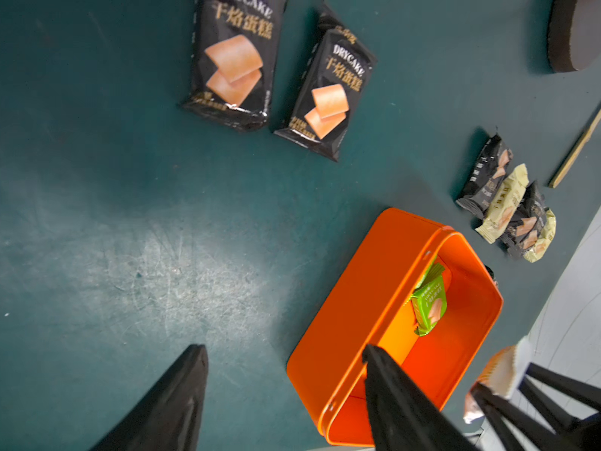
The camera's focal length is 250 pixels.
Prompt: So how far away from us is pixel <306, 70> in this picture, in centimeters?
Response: 15.0 cm

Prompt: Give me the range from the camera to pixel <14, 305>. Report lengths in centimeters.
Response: 11.7 cm

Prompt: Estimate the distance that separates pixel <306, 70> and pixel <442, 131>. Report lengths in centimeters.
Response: 15.9 cm

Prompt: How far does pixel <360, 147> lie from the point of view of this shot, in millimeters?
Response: 198 mm

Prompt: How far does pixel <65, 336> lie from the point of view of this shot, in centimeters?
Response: 13.2 cm

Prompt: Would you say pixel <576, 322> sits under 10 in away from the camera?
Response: no

